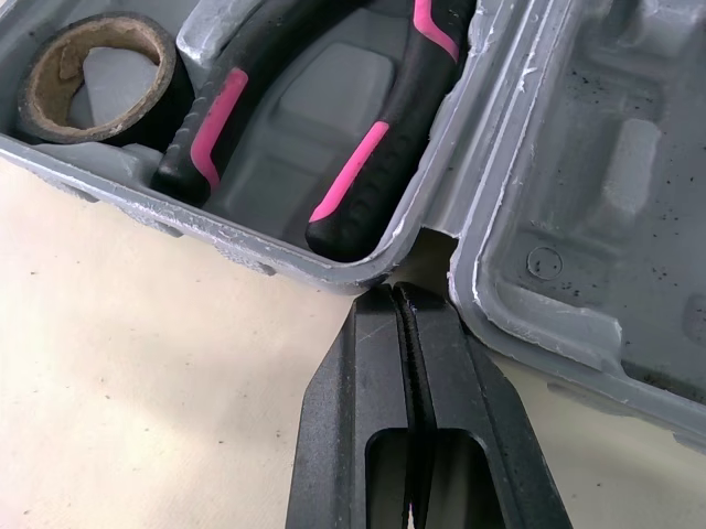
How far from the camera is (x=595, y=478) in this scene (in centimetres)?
8.8

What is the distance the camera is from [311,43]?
4.45 inches

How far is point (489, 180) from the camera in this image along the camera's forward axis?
8.1cm

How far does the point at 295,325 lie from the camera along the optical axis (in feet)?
0.339

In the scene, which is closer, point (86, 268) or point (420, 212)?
point (420, 212)

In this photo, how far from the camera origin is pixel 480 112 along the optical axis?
8.9cm

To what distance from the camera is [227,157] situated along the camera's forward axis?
3.93 inches

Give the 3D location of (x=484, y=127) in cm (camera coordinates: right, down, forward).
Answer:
(2.6, -2.7, 8.7)

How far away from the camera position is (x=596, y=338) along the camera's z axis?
0.246ft

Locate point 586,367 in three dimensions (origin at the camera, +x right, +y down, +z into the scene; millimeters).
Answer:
(39, 18, 73)

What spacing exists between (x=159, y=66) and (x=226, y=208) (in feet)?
0.137

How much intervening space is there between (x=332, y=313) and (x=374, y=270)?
1.00 inches

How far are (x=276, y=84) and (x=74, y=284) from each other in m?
0.073

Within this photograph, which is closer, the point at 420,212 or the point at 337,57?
the point at 420,212

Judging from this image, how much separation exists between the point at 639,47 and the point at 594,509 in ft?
0.363

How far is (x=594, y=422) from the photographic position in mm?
91

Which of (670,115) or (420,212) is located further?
(670,115)

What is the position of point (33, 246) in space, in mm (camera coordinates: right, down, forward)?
(-85, -4, 115)

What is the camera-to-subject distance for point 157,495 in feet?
0.309

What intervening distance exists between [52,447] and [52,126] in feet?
0.248

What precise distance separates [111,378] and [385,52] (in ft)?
0.349
